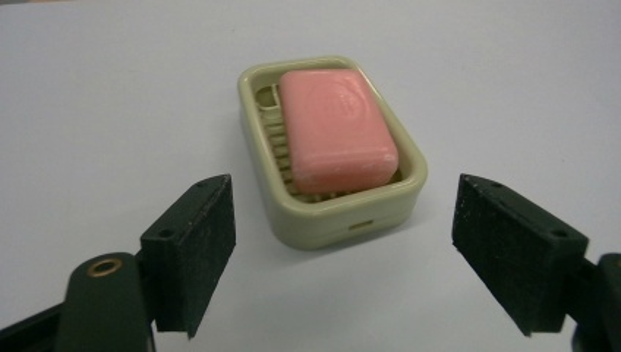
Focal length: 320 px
> Would you mind estimating how wide the pink soap bar is?
approx. 0.052 meters
> Does the pale green soap dish have a width larger than 0.1 meters? (yes/no)
no
> How much distance lies between the pink soap bar at pixel (343,157) and the pale green soap dish at pixel (315,220), point to point?
approx. 0.033 meters
